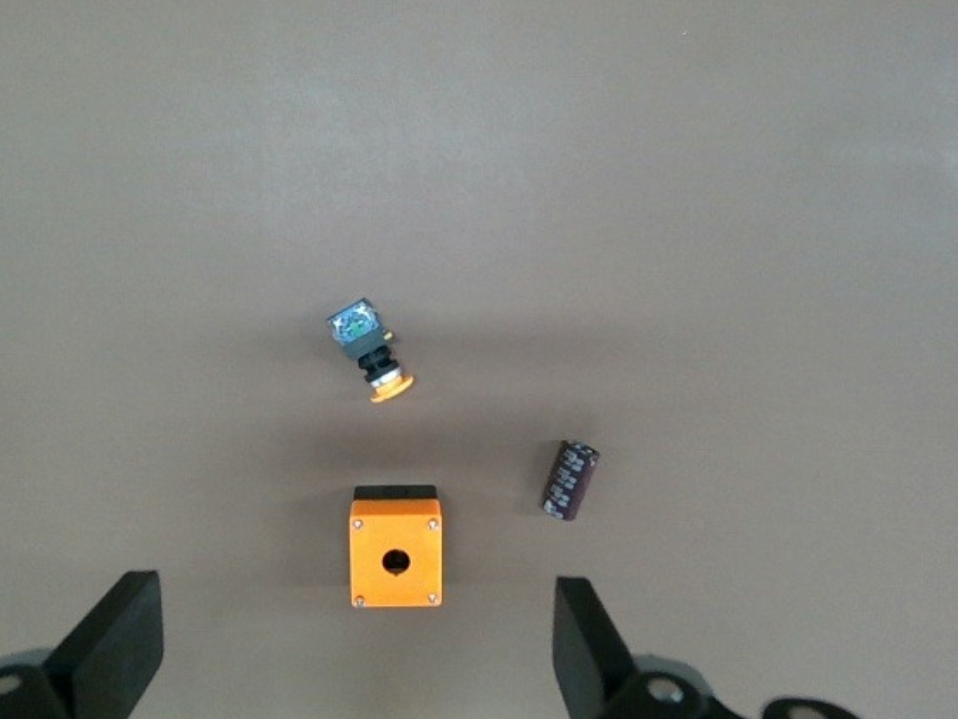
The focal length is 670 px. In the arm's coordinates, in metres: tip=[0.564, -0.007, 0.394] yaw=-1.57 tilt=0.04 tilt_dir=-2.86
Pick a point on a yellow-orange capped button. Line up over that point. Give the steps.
Yellow-orange capped button: at (373, 352)
Going straight down, the gripper lands at: (384, 353)
Gap right in the image ≈ -0.009 m
Gap up in the image ≈ 0.002 m
Image right, in the arm's axes = (cos(yaw), sin(yaw)) = (cos(-1.57), sin(-1.57)) = (0.001, -1.000)
Image up, in the arm's axes = (-sin(yaw), cos(yaw)) = (1.000, 0.001)
Move = gap right × image right + gap up × image up = -0.009 × (0.001, -1.000) + 0.002 × (1.000, 0.001) = (0.002, 0.009) m
New position = tip + move = (0.564, -0.007) + (0.002, 0.009) = (0.566, 0.002) m
Length of the move = √(0.002² + 0.009²) = 0.009 m
Lined up already (within 0.02 m)? 0.009 < 0.02, so yes
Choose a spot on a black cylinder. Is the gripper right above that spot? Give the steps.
Black cylinder: at (570, 479)
Going straight down, the gripper lands at: (384, 353)
Gap right in the image ≈ 0.152 m
Gap up in the image ≈ -0.107 m
Image right, in the arm's axes = (cos(yaw), sin(yaw)) = (cos(-1.57), sin(-1.57)) = (0.001, -1.000)
Image up, in the arm's axes = (-sin(yaw), cos(yaw)) = (1.000, 0.001)
Move = gap right × image right + gap up × image up = 0.152 × (0.001, -1.000) + (-0.107) × (1.000, 0.001) = (-0.107, -0.152) m
New position = tip + move = (0.564, -0.007) + (-0.107, -0.152) = (0.457, -0.159) m
Length of the move = √((-0.107)² + (-0.152)²) = 0.186 m
Lined up (within 0.02 m)? 0.186 ≥ 0.02, so no
